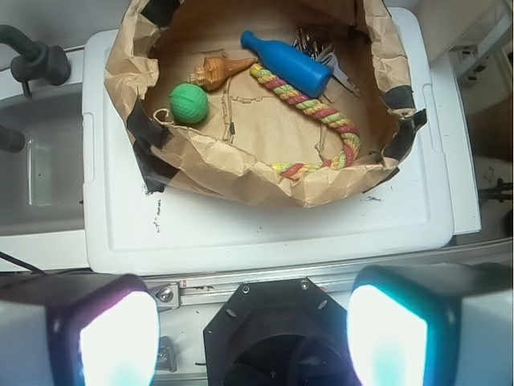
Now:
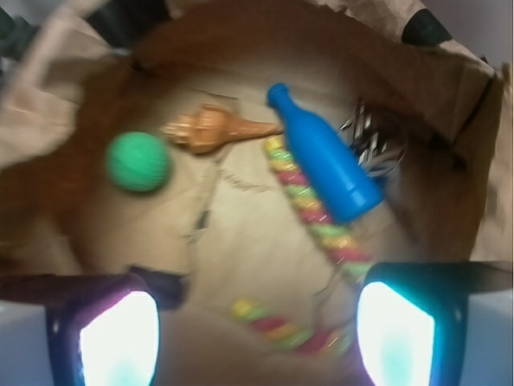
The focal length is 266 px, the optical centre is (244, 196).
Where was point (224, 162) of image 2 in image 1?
[230, 91]
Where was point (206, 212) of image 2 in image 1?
[232, 123]
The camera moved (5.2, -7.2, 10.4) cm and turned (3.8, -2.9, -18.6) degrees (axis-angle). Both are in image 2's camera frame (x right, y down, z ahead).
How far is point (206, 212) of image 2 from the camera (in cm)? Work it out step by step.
Same point in image 1: (232, 123)
Lens distortion: small
Without the rotation = (232, 123) rotated by (-3.8, 2.9, 18.6) degrees = (266, 143)
Disparity in y = 143 - 212 = -69 px
Pixels from centre = 143 - 196 = -53 px
Depth = (focal length * move down - pixels from centre * move ahead) / disparity = (266 * (-7.2) - (-53) * 10.4) / (-69) = (-1915.2 - (-551.2)) / (-69) = -1364 / (-69) = 19.8 cm
